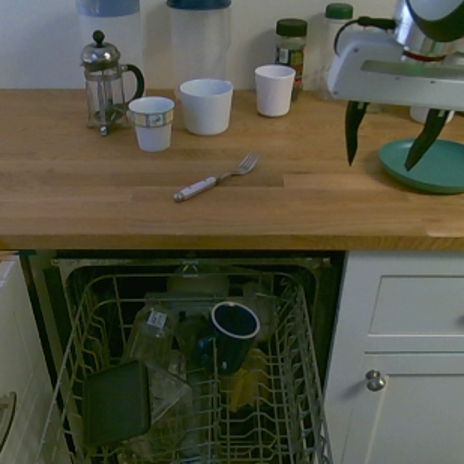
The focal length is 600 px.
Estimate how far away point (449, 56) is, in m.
0.709
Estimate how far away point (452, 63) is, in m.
0.716
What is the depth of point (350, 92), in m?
0.746
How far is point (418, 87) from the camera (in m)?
0.740
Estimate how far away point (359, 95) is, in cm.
74.9
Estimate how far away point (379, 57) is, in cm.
71.8
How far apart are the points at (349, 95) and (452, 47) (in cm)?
12.7
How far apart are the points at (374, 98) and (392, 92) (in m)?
0.022
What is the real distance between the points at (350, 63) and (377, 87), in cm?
4.8
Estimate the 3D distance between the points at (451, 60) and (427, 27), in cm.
16.3
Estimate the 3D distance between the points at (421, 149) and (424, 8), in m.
0.276
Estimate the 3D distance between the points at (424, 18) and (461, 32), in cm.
3.7
